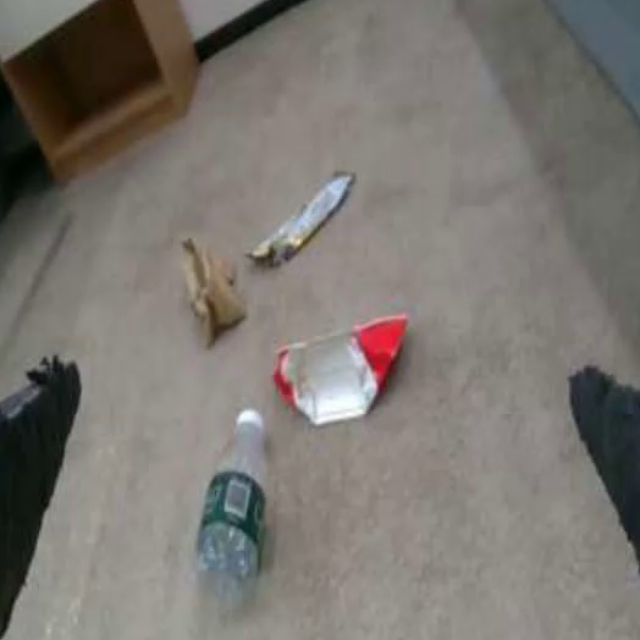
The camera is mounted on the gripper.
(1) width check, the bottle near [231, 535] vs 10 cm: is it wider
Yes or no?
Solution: no
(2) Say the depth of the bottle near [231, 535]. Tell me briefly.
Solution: Looks like 55.0 cm.
